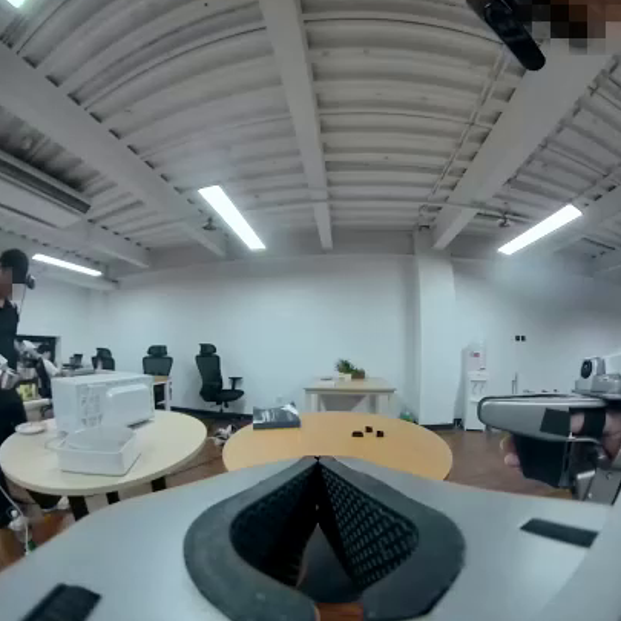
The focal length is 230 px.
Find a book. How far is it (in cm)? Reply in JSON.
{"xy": [276, 413], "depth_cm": 128.9}
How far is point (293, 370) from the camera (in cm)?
352.3
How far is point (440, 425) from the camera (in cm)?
307.4
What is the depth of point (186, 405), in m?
3.69
